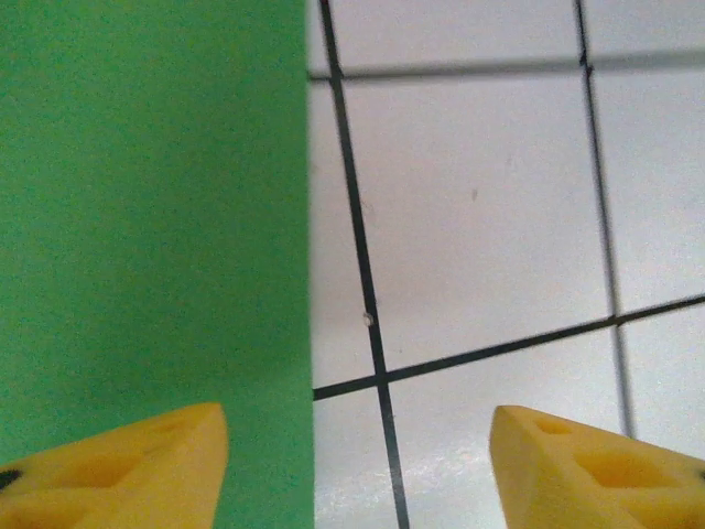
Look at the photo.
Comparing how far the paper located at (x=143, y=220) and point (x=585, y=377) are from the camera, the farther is point (x=585, y=377).
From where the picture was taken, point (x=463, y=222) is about 15 cm away.
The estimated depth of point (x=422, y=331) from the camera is 15 cm.
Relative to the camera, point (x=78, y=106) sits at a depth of 12 cm.
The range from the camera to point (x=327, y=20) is 14 cm.
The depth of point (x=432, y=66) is 15 cm.
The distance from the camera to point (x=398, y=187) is 15 cm.
